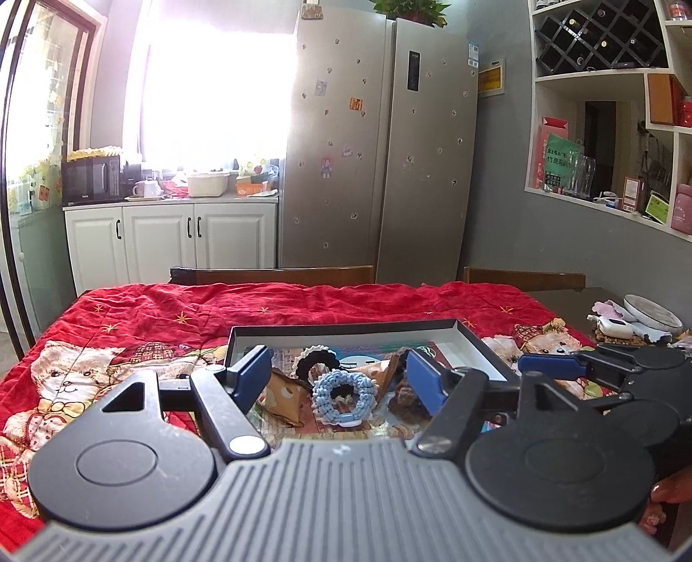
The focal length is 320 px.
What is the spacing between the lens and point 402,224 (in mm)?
1485

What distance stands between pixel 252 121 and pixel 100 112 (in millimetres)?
1135

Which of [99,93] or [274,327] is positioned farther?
[99,93]

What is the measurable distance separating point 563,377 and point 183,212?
1.777 meters

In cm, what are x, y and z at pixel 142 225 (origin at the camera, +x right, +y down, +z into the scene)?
(-111.8, -27.8, 153.7)

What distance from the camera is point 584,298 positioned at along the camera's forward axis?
0.707 meters

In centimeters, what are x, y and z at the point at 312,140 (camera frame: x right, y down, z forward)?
(-12.6, -56.4, 127.1)

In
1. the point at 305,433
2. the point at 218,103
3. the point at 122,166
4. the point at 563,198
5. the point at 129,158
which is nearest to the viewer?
the point at 305,433

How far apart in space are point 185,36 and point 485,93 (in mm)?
1961

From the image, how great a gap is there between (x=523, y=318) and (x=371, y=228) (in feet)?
3.244

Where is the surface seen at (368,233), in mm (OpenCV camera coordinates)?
(118, -188, 1465)

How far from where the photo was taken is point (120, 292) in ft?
1.638

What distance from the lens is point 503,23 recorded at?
44.10 inches

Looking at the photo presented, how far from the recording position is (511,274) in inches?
32.55

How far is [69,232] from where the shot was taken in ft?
4.675

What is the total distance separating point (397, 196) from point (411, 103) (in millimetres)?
449

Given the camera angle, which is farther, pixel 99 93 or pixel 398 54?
pixel 99 93

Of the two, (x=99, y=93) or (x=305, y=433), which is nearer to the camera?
(x=305, y=433)

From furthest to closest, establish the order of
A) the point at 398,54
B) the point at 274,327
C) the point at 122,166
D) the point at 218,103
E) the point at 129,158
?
the point at 218,103, the point at 129,158, the point at 122,166, the point at 398,54, the point at 274,327

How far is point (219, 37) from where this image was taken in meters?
1.620

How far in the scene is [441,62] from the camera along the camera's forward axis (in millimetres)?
1248

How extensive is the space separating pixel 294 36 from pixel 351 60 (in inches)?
11.24

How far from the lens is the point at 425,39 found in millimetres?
1194
